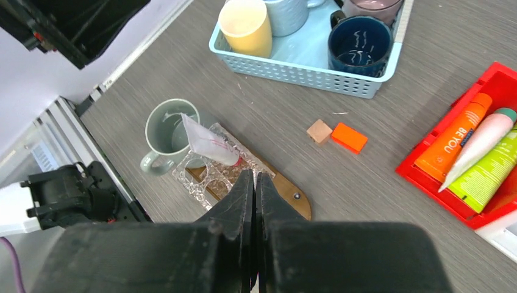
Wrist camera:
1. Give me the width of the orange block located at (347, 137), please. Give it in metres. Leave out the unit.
0.03
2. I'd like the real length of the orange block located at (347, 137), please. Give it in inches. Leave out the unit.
2
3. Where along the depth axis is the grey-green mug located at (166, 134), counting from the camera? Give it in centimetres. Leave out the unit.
45
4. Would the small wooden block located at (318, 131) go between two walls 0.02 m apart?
Nope
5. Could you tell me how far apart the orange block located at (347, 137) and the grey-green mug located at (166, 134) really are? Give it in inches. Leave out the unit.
12
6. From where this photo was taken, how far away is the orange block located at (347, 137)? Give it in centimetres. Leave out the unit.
41
